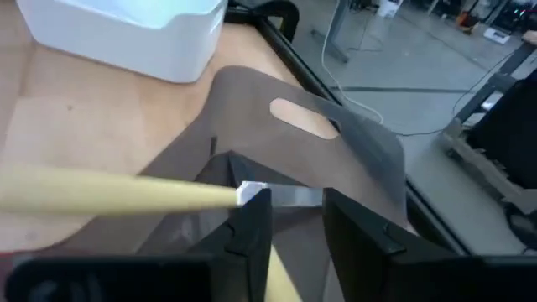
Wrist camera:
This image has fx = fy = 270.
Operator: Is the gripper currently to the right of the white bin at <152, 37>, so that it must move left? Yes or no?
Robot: Yes
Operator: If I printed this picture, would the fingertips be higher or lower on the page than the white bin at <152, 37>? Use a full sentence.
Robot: In the picture, the fingertips appear lower than the white bin at <152, 37>.
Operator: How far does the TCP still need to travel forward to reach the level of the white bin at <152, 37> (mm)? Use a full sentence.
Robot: Looking down the gripper's axis, the fingertips are behind the white bin at <152, 37> by 185 millimetres.
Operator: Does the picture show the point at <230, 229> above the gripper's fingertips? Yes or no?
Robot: No.
